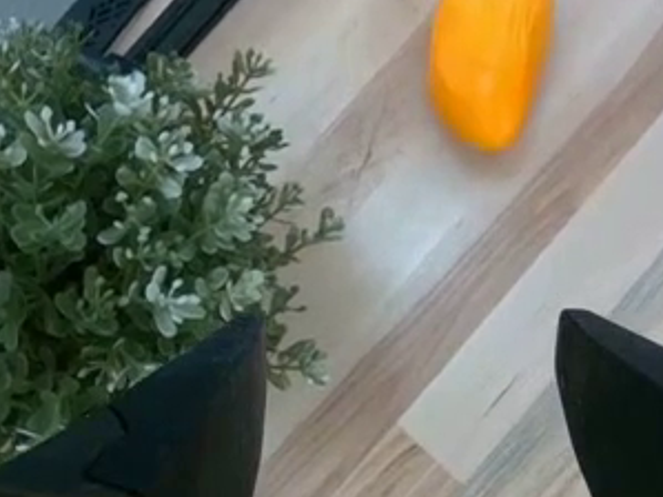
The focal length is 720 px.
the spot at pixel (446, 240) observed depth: 37.6cm.
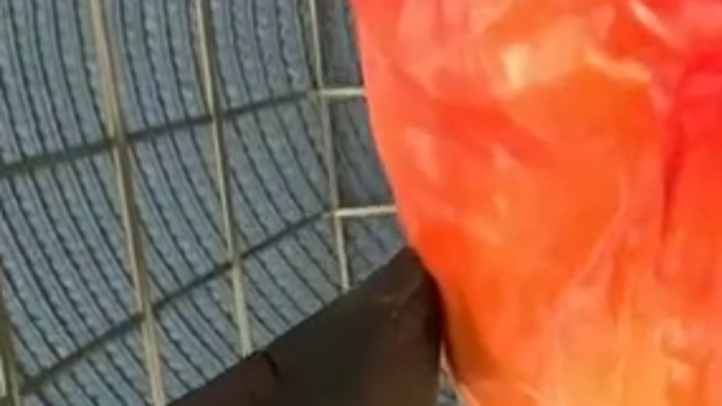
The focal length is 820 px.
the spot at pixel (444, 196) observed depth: 9.3cm.
